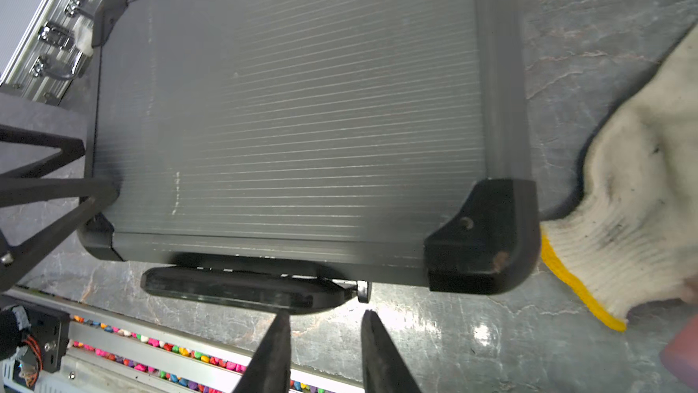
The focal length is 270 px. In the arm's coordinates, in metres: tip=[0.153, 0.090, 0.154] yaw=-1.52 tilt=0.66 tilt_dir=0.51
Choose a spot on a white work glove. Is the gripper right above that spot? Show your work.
White work glove: at (622, 250)
Spot straight below the gripper: (344, 305)
Offset right in the image ≈ 0.156 m
Offset up in the image ≈ 0.018 m
Image right, in the arm's axes = (cos(yaw), sin(yaw)) = (cos(-1.52), sin(-1.52)) = (0.051, -0.999)
Image up, in the arm's axes = (-sin(yaw), cos(yaw)) = (0.999, 0.051)
Move = offset right × image right + offset up × image up = 0.156 × (0.051, -0.999) + 0.018 × (0.999, 0.051) = (0.026, -0.155) m
Target = tip + move = (0.153, 0.090) + (0.026, -0.155) = (0.179, -0.065) m
Distance to move = √(0.026² + (-0.155)²) = 0.157 m
Lined up (within 0.02 m)? 0.157 ≥ 0.02, so no
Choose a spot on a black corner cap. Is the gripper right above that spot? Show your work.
Black corner cap: at (483, 250)
Spot straight below the gripper: (344, 305)
Offset right in the image ≈ 0.057 m
Offset up in the image ≈ 0.025 m
Image right, in the arm's axes = (cos(yaw), sin(yaw)) = (cos(-1.52), sin(-1.52)) = (0.051, -0.999)
Image up, in the arm's axes = (-sin(yaw), cos(yaw)) = (0.999, 0.051)
Move = offset right × image right + offset up × image up = 0.057 × (0.051, -0.999) + 0.025 × (0.999, 0.051) = (0.028, -0.056) m
Target = tip + move = (0.153, 0.090) + (0.028, -0.056) = (0.181, 0.034) m
Distance to move = √(0.028² + (-0.056)²) = 0.063 m
Lined up (within 0.02 m)? 0.063 ≥ 0.02, so no
